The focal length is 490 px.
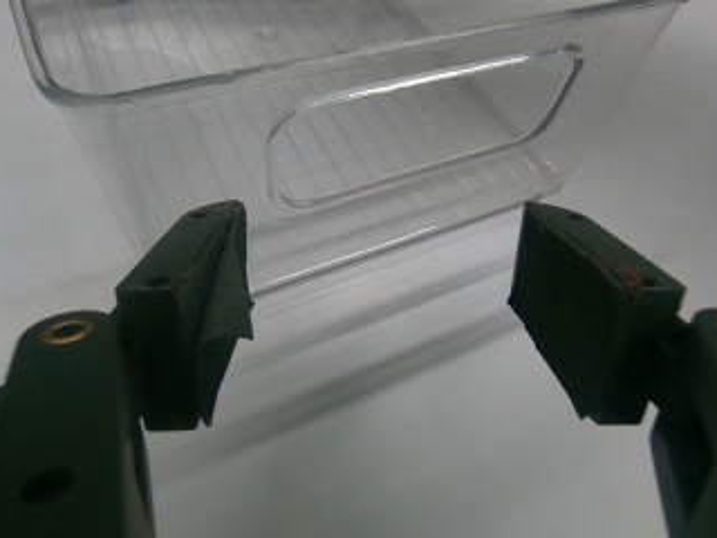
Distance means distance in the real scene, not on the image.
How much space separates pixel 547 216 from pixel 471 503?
0.08 m

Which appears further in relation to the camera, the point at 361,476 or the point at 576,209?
the point at 576,209

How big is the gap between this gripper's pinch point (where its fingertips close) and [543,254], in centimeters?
3.4

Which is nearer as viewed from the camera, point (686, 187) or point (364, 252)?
point (364, 252)

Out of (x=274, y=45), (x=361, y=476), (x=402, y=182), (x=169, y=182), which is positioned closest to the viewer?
(x=169, y=182)

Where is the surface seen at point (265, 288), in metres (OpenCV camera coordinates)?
(-0.030, 0.006, 0.155)

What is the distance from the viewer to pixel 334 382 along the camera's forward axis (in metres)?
0.14

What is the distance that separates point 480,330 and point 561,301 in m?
0.07

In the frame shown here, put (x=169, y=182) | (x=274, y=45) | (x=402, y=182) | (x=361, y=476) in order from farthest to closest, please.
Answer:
(x=274, y=45) → (x=402, y=182) → (x=361, y=476) → (x=169, y=182)

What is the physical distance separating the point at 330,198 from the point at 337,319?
0.05m

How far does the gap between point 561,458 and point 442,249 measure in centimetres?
7.5

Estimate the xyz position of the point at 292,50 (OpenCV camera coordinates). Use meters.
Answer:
(-0.030, -0.100, 0.222)

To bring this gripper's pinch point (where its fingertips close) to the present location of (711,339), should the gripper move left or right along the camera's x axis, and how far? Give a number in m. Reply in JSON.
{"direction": "right", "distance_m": 0.046}

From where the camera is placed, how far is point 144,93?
3.14 inches

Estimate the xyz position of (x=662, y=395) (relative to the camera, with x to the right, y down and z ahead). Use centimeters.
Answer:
(4.7, 2.0, 7.5)

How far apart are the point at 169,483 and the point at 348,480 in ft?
0.15

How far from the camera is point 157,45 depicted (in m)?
0.21

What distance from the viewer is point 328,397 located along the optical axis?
13.9 centimetres

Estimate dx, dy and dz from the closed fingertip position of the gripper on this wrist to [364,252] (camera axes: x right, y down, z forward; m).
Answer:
(-0.003, -0.001, 0.059)

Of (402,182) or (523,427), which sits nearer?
(523,427)

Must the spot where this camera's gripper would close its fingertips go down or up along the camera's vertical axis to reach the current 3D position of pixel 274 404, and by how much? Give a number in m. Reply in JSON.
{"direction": "down", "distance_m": 0.043}

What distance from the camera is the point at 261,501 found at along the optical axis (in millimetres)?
123

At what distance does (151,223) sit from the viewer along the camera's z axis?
102 millimetres

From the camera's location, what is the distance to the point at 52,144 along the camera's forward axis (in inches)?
7.05

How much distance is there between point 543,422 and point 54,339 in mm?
127

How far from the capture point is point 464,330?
0.511ft

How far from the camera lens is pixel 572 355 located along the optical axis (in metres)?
0.09
